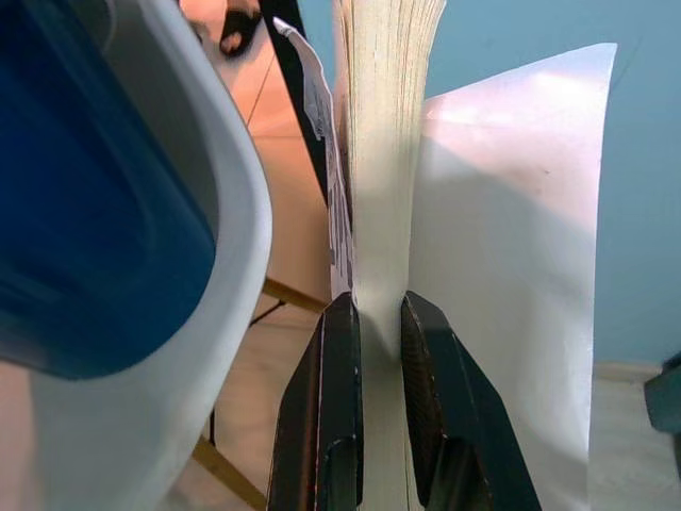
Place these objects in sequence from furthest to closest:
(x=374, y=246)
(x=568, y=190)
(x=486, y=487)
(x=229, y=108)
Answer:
(x=229, y=108) → (x=568, y=190) → (x=374, y=246) → (x=486, y=487)

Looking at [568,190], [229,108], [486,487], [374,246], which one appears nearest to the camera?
[486,487]

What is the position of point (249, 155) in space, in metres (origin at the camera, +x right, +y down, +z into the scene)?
(-0.091, -0.093, 0.426)

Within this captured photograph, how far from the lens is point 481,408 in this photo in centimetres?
7.1

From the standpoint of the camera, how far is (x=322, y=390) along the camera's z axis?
7.4 centimetres

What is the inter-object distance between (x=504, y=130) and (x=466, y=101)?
0.016 meters

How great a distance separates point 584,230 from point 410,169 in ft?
0.216

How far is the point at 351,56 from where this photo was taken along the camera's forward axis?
93 millimetres

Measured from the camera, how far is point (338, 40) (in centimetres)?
9.6

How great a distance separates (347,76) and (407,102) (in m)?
0.014

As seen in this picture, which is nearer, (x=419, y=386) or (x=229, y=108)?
(x=419, y=386)

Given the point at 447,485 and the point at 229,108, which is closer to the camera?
the point at 447,485

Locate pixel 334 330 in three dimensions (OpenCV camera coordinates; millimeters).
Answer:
(-1, 16, 86)

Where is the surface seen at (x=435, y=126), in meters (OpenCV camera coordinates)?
(0.030, -0.040, 0.138)

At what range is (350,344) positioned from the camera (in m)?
0.082

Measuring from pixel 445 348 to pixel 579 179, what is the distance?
0.083m

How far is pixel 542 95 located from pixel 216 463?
683mm

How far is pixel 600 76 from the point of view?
13.1 centimetres

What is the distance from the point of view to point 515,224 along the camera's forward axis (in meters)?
0.133

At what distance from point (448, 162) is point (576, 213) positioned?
0.041 meters

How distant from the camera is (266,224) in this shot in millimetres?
463

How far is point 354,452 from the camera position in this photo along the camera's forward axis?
6.9 centimetres

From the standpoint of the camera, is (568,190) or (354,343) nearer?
(354,343)
